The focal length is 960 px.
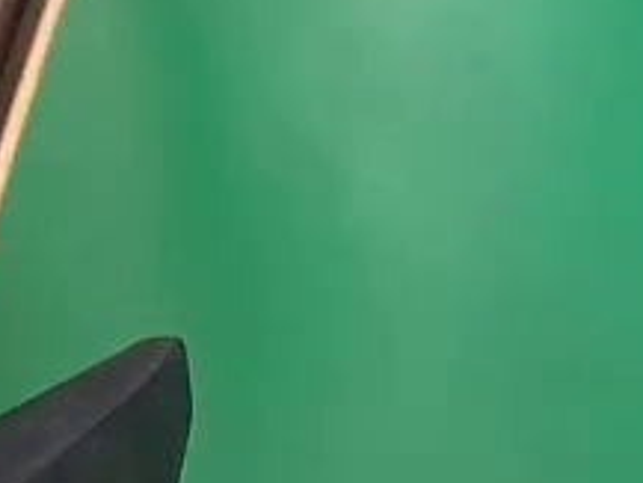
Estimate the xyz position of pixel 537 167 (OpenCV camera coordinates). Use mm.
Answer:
(83, -28, 363)

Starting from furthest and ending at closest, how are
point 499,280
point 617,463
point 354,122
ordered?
1. point 354,122
2. point 499,280
3. point 617,463

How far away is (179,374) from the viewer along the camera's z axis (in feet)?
0.349

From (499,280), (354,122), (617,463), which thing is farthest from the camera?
(354,122)

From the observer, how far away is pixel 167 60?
1.355 feet

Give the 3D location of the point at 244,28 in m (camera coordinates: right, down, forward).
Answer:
(-0.032, -0.093, 0.424)

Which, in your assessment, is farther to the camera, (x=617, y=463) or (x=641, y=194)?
(x=641, y=194)

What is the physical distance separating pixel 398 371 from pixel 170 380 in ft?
0.708

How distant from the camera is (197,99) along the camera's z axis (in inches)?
15.66

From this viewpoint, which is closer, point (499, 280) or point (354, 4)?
point (499, 280)

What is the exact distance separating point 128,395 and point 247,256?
0.254 m

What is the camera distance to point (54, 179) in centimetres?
37.6

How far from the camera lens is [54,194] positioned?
0.370m

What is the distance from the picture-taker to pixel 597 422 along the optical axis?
295 millimetres

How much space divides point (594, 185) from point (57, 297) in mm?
196

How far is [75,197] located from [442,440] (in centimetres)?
16.6

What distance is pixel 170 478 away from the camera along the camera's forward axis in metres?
0.103

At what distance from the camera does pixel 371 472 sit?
29.0cm

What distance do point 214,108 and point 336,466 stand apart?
0.164 meters

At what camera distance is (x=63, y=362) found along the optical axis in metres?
0.324

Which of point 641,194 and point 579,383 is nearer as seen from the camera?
point 579,383

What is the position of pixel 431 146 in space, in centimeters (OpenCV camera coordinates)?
(4.3, -3.7, 37.3)

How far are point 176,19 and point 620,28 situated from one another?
0.639 feet
